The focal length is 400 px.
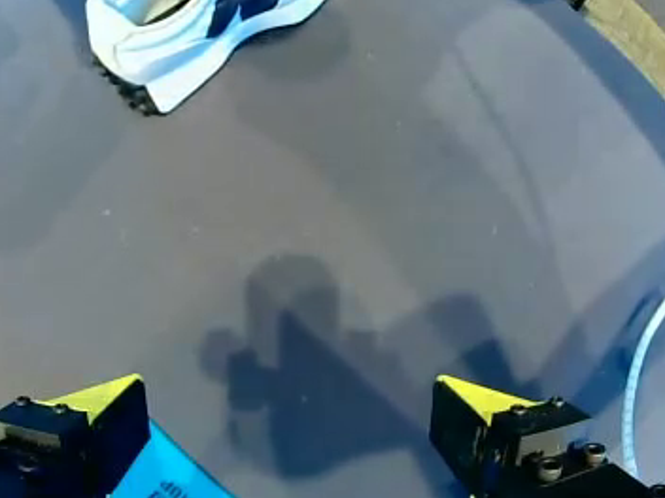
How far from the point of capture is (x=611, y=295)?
312 mm

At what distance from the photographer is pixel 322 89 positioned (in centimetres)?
33.1

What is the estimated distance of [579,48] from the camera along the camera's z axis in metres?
0.36

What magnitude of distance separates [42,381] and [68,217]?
154 millimetres

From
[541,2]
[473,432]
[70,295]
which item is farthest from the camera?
[541,2]

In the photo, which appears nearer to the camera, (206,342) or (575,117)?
(206,342)

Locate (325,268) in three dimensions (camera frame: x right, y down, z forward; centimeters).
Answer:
(-0.5, 1.5, 30.5)

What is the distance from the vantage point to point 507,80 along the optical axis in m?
0.34

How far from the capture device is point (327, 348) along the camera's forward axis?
295 mm

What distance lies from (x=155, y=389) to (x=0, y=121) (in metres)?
0.34

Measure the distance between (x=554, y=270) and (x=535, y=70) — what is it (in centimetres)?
20.6

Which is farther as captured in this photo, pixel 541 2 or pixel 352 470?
pixel 541 2

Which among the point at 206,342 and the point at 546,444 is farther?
the point at 206,342

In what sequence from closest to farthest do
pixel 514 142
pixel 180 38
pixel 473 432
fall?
1. pixel 473 432
2. pixel 180 38
3. pixel 514 142

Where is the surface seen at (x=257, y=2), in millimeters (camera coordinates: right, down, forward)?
(-60, -213, 294)

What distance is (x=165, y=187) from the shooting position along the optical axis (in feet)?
1.02

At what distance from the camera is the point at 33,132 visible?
1.029 feet

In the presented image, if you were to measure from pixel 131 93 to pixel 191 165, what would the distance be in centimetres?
9.6

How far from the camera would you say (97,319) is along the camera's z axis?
288 millimetres

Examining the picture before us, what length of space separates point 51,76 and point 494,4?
49.9 cm

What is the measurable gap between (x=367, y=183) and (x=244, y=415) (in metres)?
0.21

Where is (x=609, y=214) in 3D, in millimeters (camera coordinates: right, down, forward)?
(275, -31, 326)

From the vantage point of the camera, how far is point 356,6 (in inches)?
13.80
